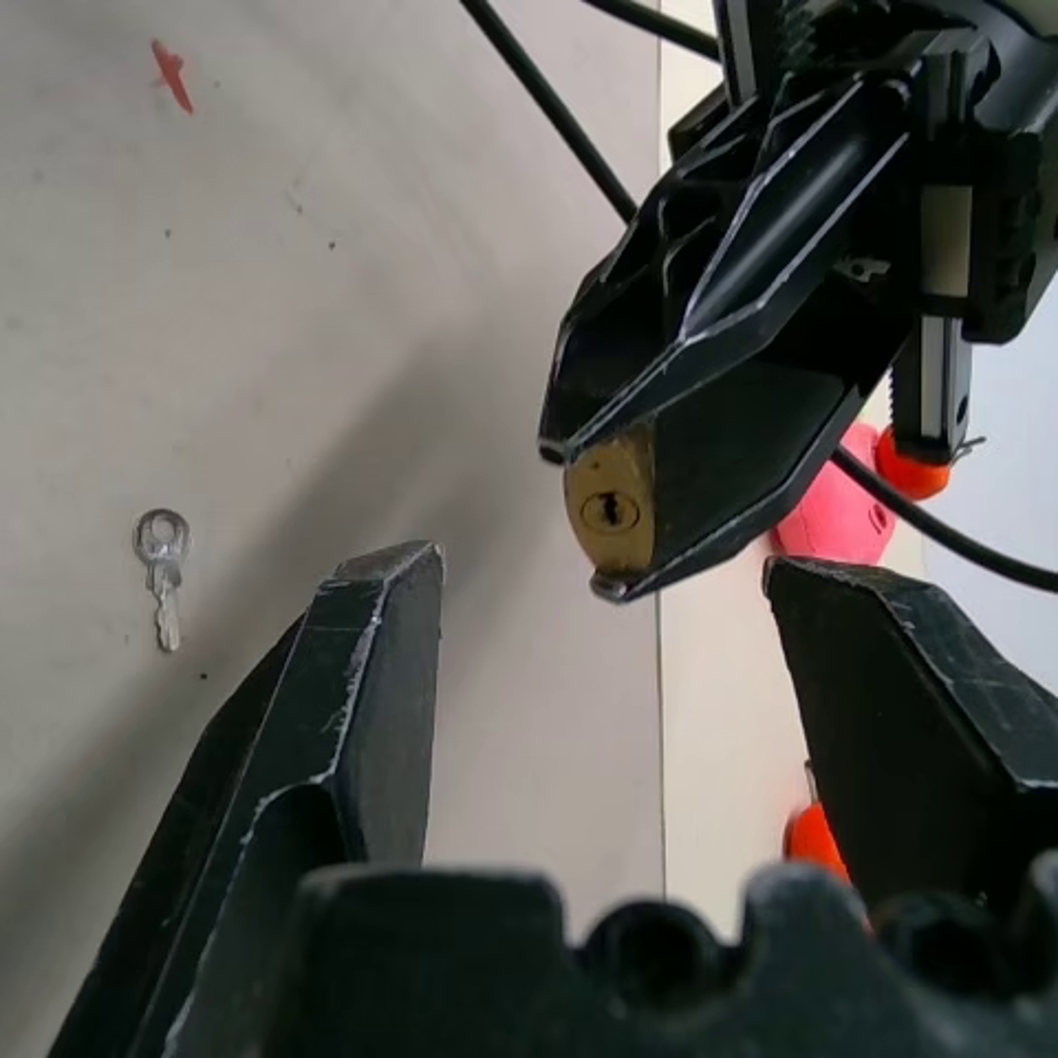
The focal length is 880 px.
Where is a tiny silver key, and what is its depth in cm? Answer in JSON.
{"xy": [164, 574], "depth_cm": 14.8}
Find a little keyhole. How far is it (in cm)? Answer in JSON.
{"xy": [611, 512], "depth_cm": 10.9}
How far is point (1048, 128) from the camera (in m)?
0.115
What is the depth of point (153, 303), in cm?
15.8
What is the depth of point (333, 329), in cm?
20.3
